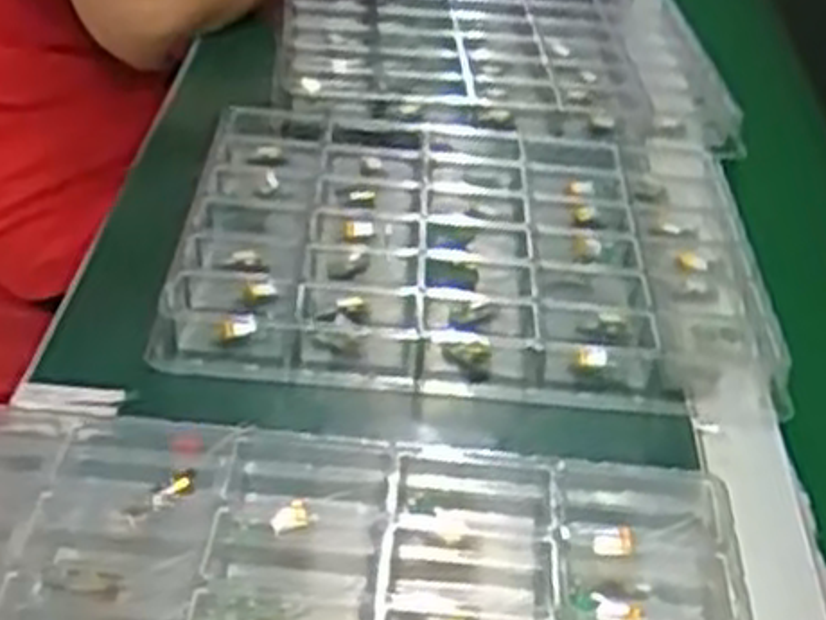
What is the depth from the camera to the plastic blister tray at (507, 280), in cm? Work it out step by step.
Edge pixels: (159, 296), (784, 340)
Real span parallel to the image plane ≈ 33.7 cm
Span in pixels = √((784 - 159)² + (340 - 296)²) = 627 px
Focal length ≈ 1330 px
Depth = focal length × real span / span in pixels = 1330 × 33.7 / 627 = 71.5 cm
